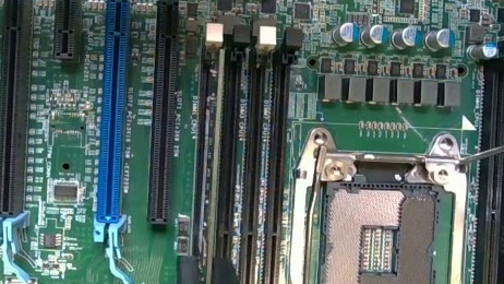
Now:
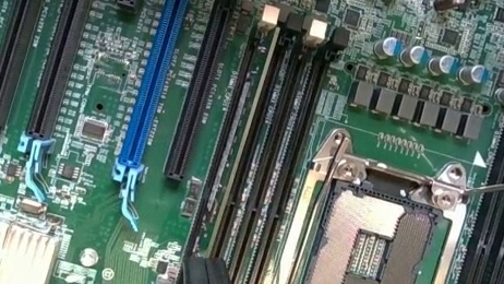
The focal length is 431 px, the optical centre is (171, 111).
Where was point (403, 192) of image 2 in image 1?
[397, 177]
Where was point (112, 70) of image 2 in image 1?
[70, 126]
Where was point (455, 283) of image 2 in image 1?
[473, 255]
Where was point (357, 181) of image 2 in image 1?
[348, 178]
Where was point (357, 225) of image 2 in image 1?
[359, 222]
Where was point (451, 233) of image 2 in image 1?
[456, 205]
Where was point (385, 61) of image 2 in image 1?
[347, 47]
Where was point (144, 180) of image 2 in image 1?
[130, 230]
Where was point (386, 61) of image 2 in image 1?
[348, 47]
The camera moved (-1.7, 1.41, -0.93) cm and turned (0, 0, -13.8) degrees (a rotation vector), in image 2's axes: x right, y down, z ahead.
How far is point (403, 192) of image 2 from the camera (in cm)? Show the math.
Match in image 1: (397, 177)
Lens distortion: small
Without the rotation = (397, 177) rotated by (0, 0, 13.8) degrees = (375, 229)
Disparity in y = 229 − 192 = 37 px
Pixels from centre = 229 − 111 = 118 px
Depth = (focal length × move down − pixels from centre × move ahead) / disparity = (431 × 1.41 − 118 × (-0.93)) / 37 = (607.71 − (-109.74)) / 37 = 717.45 / 37 = 19.4 cm
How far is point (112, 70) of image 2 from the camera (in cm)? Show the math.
Match in image 1: (70, 126)
Lens distortion: small
Without the rotation = (70, 126) rotated by (0, 0, 13.8) degrees = (69, 101)
Disparity in x = 69 − 112 = -43 px
Pixels from centre = 69 − 171 = -102 px
Depth = (focal length × move right − pixels from centre × move ahead) / disparity = (431 × (-1.7) − (-102) × (-0.93)) / (-43) = (-732.7 − 94.86) / (-43) = -827.56 / (-43) = 19.2 cm
